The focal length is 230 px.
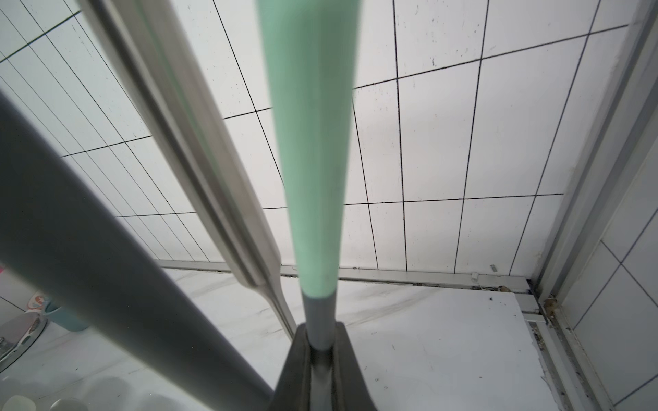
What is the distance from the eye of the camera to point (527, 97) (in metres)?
0.232

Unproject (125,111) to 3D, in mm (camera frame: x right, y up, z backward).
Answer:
(-324, 146, -383)

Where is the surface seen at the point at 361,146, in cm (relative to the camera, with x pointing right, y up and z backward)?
(5.5, 7.3, -30.8)

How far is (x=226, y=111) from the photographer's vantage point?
0.332 m

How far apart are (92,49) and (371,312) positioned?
55.4 cm

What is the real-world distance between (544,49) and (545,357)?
0.333 meters

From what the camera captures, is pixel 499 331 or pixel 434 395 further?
pixel 499 331

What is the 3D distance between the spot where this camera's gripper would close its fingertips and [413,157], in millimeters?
260

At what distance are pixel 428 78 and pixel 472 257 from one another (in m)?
0.267

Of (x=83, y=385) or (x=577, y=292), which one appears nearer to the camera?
(x=577, y=292)

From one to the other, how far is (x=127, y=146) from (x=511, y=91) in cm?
58.8

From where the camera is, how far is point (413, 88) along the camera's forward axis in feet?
0.832

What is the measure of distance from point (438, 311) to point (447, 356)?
2.31 inches

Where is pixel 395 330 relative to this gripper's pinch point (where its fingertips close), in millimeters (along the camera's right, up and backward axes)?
(111, -121, -244)

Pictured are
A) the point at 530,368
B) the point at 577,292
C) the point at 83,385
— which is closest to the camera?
the point at 530,368

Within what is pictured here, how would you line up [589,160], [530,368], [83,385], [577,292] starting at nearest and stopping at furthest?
[589,160], [530,368], [577,292], [83,385]

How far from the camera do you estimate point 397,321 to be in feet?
1.139

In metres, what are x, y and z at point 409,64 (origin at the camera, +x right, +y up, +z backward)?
(0.094, 0.139, -0.242)

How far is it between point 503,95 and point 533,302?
0.283 meters

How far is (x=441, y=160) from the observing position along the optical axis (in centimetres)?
29.1

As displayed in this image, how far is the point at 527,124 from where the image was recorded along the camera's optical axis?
9.67 inches

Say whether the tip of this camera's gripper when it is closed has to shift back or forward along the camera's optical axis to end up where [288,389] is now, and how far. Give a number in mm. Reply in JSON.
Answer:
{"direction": "back", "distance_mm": 33}

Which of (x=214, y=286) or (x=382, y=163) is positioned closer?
(x=382, y=163)

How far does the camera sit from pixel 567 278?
1.001 feet

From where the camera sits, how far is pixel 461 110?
25.4 cm

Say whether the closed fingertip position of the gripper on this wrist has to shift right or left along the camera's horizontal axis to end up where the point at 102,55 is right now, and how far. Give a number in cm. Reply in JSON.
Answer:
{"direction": "left", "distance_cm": 31.4}

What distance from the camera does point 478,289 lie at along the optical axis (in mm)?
363
